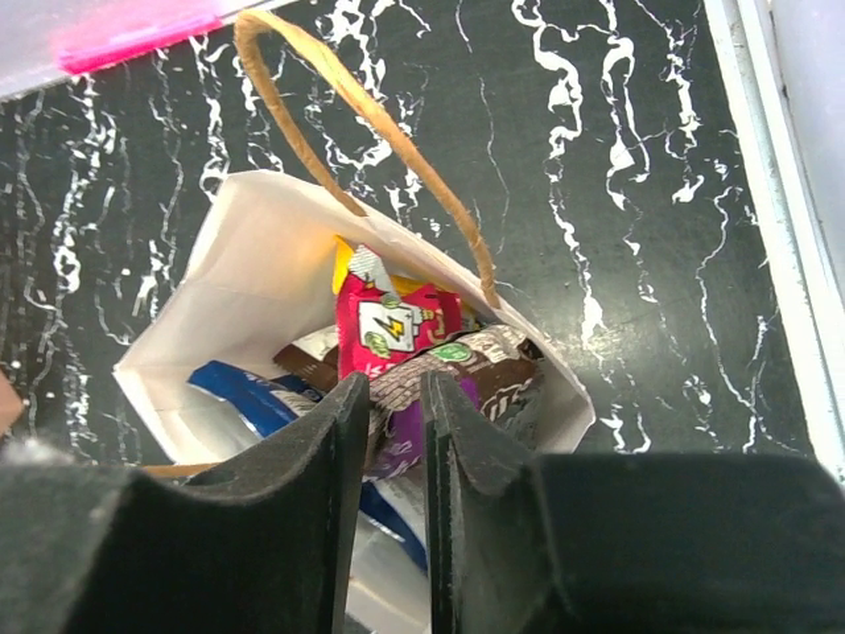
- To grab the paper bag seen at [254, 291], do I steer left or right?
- Left
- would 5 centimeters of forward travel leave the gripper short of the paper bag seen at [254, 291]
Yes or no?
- Yes
